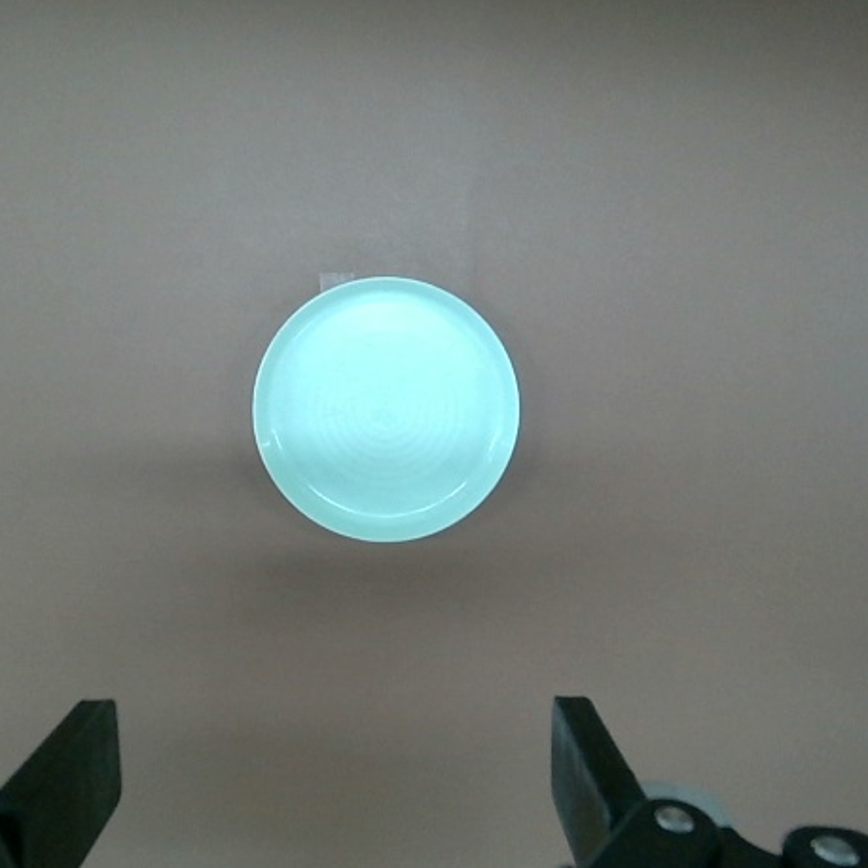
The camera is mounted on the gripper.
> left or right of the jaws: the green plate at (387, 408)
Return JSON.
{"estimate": "right"}
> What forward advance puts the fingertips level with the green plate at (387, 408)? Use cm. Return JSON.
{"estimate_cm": 37}
